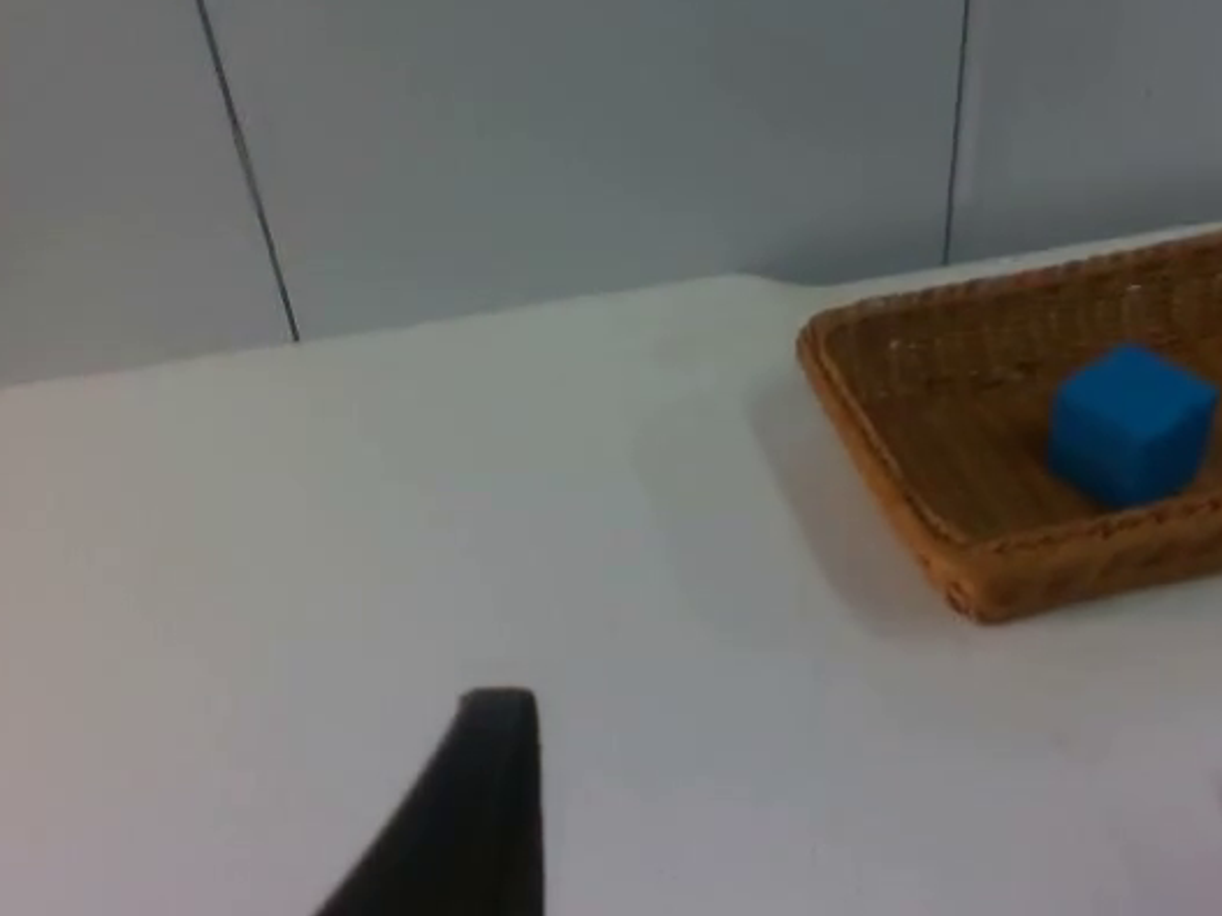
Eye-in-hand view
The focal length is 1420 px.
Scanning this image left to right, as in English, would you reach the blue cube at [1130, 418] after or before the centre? after
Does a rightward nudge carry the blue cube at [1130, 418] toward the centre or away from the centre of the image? away from the centre
